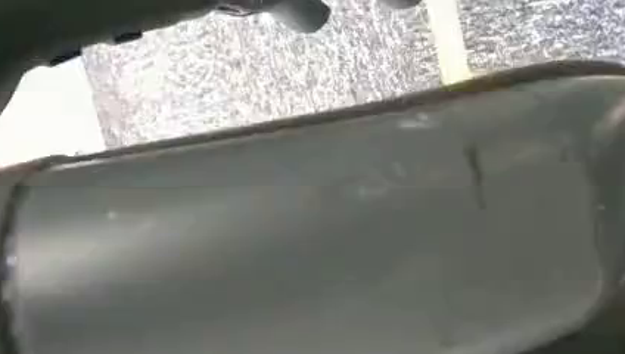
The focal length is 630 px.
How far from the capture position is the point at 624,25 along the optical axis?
0.577 metres

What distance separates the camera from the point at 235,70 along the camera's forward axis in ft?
3.678

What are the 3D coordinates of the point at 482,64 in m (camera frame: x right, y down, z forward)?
(0.200, -0.132, 0.719)

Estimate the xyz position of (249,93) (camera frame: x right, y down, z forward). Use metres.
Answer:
(-0.104, -0.144, 1.103)

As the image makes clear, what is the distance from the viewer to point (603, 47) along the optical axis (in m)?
0.600

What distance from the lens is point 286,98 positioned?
1.028 metres

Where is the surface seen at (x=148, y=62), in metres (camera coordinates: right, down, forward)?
(-0.337, -0.239, 1.352)

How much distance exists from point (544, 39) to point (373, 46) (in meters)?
0.260

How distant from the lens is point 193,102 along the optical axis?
125.4 centimetres

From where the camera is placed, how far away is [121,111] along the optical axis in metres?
1.496

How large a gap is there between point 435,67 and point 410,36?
54mm

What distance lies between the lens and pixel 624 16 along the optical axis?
22.59 inches

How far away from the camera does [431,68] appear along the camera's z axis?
78.0 cm

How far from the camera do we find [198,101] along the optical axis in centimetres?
124.1
